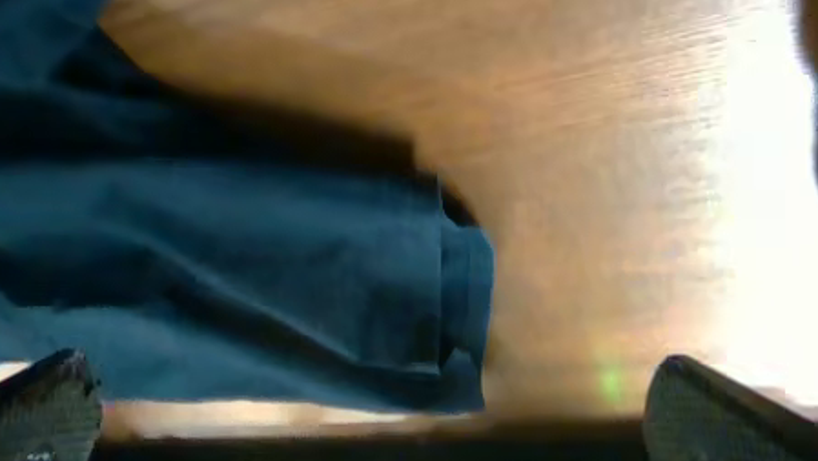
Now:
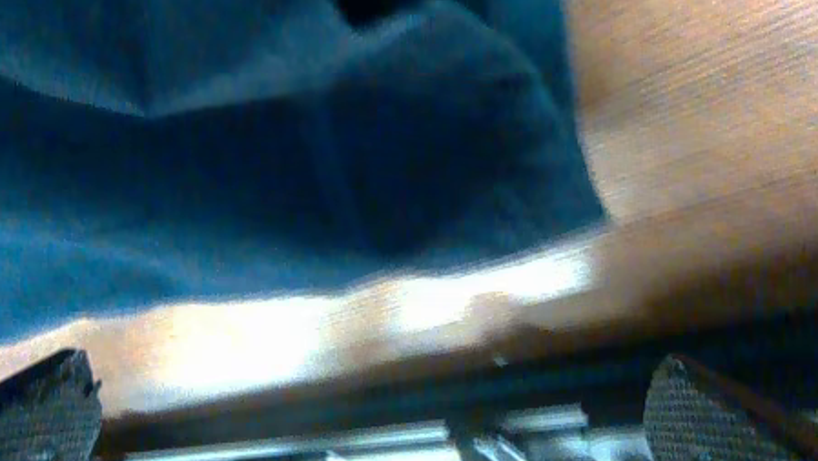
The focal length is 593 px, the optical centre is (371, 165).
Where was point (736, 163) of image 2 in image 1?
[529, 389]
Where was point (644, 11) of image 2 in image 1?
[509, 345]
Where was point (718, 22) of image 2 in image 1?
[529, 353]
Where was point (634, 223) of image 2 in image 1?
[492, 400]
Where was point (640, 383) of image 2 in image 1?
out of view
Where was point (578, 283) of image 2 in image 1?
[465, 416]
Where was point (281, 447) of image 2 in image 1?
out of view
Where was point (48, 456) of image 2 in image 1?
on the gripper
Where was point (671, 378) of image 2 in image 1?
on the gripper
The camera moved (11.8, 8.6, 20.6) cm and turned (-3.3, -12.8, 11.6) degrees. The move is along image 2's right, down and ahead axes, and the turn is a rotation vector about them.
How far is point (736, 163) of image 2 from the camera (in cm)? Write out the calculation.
Same point in image 1: (529, 389)
Lens distortion: small
With the camera's turn undone = (529, 389) rotated by (3.3, 12.8, -11.6) degrees = (721, 318)
Shift in y = 318 - 163 = 155 px
Pixels from centre = 318 - 165 = 153 px
Depth = (focal length · move down - pixels from centre · move ahead) / shift = (593 · 8.6 - 153 · 20.6) / 155 = (5099.8 - 3151.8) / 155 = 1948 / 155 = 12.6 cm
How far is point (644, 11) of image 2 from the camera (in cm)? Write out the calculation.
Same point in image 1: (509, 345)
Lens distortion: small
With the camera's turn undone = (509, 345) rotated by (3.3, 12.8, -11.6) degrees = (689, 275)
Shift in y = 275 - 11 = 264 px
Pixels from centre = 275 - 165 = 110 px
Depth = (focal length · move down - pixels from centre · move ahead) / shift = (593 · 8.6 - 110 · 20.6) / 264 = (5099.8 - 2266) / 264 = 2833.8 / 264 = 10.7 cm
